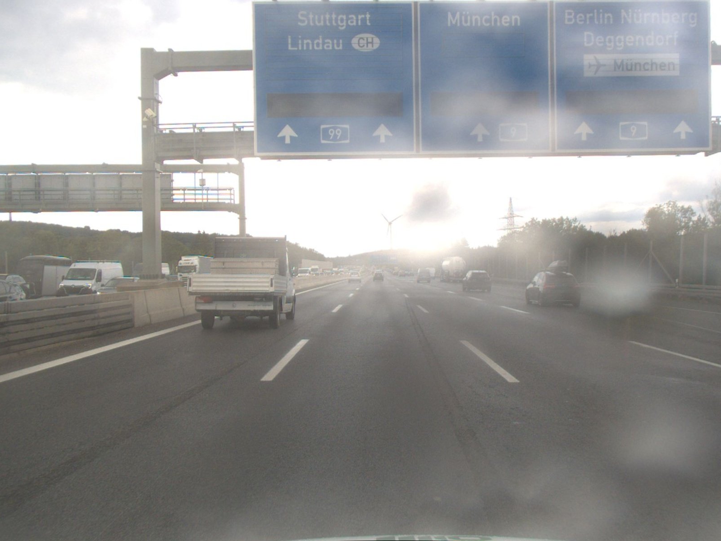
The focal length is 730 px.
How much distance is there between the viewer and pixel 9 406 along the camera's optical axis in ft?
27.9

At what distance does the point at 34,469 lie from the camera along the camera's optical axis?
5778 millimetres

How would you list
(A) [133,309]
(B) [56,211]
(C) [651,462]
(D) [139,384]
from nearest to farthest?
(C) [651,462] < (D) [139,384] < (A) [133,309] < (B) [56,211]

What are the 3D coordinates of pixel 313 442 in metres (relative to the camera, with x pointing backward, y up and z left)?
(-6.66, -1.49, 0.42)

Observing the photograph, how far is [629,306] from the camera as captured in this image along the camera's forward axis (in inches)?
1300

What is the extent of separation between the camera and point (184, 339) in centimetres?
1630

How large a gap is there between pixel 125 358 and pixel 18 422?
5.50 metres

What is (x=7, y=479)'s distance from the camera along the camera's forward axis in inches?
220

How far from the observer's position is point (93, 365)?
12161 mm

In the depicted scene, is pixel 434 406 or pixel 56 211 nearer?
pixel 434 406

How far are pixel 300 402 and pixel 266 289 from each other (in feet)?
25.6

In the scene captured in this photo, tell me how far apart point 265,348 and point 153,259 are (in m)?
15.4

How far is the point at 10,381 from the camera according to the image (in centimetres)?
1047

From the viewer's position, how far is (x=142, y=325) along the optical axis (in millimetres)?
19590

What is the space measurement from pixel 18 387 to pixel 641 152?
23426 millimetres

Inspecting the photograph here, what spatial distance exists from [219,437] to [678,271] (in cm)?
4269

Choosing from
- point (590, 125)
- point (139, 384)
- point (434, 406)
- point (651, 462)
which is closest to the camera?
point (651, 462)

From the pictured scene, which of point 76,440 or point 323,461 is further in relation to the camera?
point 76,440

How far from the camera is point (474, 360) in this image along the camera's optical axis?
41.6 ft

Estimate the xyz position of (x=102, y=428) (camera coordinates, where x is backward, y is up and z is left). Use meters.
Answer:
(-7.31, -1.49, 2.53)

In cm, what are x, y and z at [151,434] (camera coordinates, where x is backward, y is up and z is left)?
(-694, -147, 196)

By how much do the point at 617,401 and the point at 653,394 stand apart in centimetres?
75

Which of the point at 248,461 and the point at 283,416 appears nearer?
the point at 248,461
